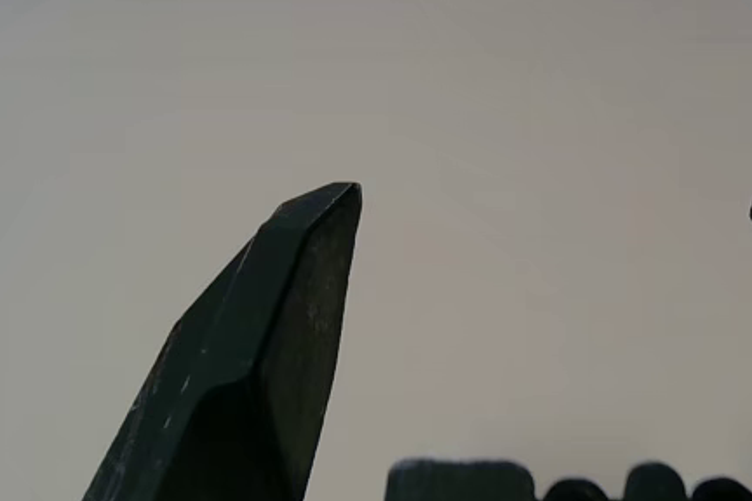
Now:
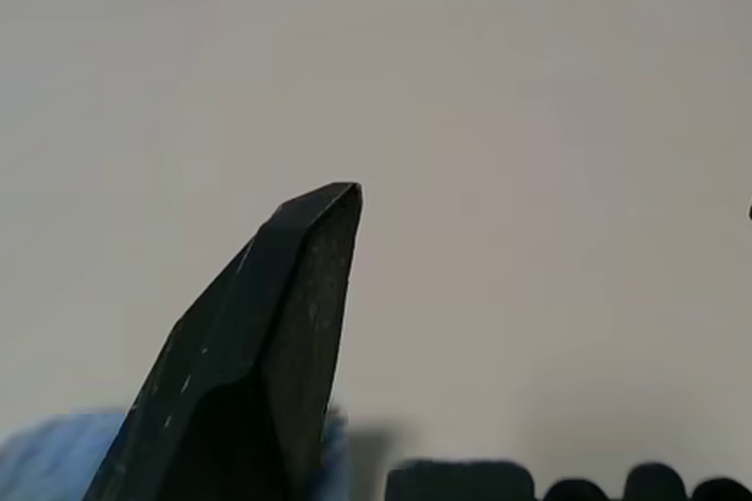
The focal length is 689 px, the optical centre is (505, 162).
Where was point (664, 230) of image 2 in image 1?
[630, 339]
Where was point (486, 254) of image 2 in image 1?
[429, 366]
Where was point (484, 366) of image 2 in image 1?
out of view
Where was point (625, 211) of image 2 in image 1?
[586, 318]
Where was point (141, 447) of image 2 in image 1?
on the gripper
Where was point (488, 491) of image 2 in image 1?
on the gripper
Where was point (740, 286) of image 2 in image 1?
[721, 402]
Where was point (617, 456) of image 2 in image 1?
out of view
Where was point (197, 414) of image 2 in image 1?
on the gripper
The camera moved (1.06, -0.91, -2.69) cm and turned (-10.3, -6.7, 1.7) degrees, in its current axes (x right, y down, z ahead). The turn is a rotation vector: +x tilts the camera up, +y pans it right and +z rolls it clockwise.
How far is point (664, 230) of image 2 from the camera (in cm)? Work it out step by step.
In image 1: (630, 339)
Lens distortion: small
Without the rotation = (630, 339) rotated by (10.3, 6.7, -1.7) degrees = (714, 210)
Shift in x = 714 - 664 = 50 px
Pixels from centre = 714 - 505 = 209 px
Depth = (focal length * move right - pixels from centre * move ahead) / shift = (689 * 1.06 - 209 * (-2.69)) / 50 = (730.34 - (-562.21)) / 50 = 1292.55 / 50 = 25.9 cm
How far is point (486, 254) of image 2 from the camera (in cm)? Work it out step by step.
In image 1: (429, 366)
Lens distortion: small
Without the rotation = (429, 366) rotated by (10.3, 6.7, -1.7) degrees = (515, 237)
Shift in x = 515 - 486 = 29 px
Pixels from centre = 515 - 505 = 10 px
Depth = (focal length * move right - pixels from centre * move ahead) / shift = (689 * 1.06 - 10 * (-2.69)) / 29 = (730.34 - (-26.9)) / 29 = 757.24 / 29 = 26.1 cm
